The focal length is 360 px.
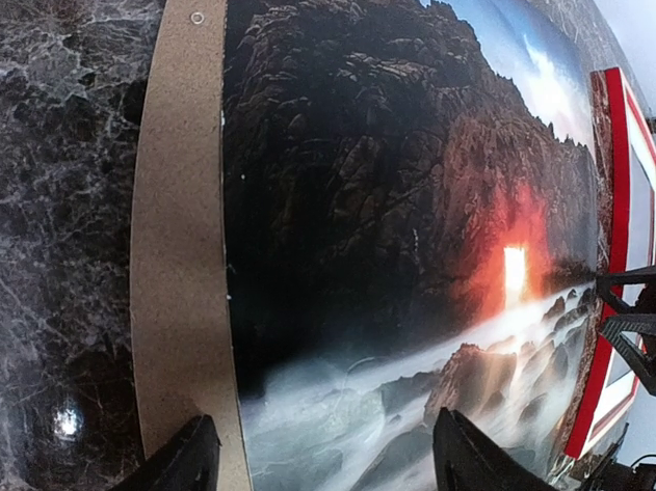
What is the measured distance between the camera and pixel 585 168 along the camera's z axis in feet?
0.742

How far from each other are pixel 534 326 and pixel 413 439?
108 mm

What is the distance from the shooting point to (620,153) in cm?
27.5

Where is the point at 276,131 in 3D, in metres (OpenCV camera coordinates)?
(-0.015, -0.034, 0.102)

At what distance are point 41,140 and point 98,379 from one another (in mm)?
68

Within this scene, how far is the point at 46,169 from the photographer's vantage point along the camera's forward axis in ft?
0.235

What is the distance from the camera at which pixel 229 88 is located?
9.4 cm

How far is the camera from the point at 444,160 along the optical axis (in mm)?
138

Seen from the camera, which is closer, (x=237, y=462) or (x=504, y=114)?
(x=237, y=462)

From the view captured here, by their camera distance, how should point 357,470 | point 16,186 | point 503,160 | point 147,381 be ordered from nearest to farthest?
point 16,186 < point 147,381 < point 357,470 < point 503,160

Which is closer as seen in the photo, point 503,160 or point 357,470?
point 357,470

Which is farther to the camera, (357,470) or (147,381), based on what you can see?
(357,470)

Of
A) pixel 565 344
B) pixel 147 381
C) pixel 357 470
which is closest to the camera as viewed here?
pixel 147 381

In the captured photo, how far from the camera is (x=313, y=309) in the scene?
111 millimetres

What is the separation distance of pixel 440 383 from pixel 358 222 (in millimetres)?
85

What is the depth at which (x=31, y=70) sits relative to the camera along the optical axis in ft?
0.215

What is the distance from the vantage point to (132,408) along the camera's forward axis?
0.086 metres

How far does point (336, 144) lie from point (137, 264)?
71 millimetres

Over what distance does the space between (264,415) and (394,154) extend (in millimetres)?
100

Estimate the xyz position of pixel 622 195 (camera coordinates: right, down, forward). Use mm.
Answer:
(295, -50, 271)

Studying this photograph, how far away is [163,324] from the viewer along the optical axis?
0.292ft

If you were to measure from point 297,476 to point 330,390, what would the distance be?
0.121ft

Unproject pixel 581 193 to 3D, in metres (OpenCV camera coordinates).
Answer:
(0.192, -0.039, 0.221)
